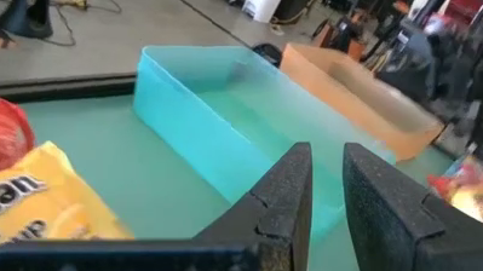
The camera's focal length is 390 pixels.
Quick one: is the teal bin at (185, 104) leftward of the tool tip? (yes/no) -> Yes
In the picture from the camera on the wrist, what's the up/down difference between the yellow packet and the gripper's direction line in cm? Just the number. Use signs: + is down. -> 7.0
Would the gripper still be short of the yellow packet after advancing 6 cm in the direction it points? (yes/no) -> Yes
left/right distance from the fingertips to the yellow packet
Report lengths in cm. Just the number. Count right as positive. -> -14.8
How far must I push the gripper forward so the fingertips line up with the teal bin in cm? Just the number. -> 24.2
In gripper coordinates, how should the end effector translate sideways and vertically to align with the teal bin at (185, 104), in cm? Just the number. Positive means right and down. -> [-11.0, 8.1]
